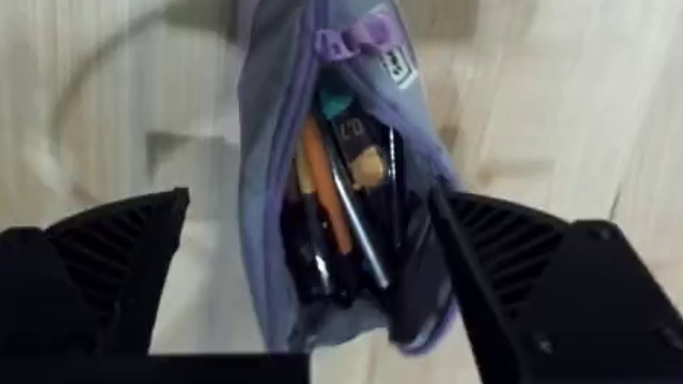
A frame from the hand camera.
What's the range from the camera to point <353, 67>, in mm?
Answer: ~225 mm
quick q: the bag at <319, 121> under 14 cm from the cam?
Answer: no
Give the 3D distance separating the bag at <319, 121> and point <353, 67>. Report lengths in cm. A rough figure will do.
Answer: ~4 cm
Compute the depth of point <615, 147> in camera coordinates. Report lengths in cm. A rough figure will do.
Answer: ~33 cm
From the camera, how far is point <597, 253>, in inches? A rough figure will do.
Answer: ~6 in
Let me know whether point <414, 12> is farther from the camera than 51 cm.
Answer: no
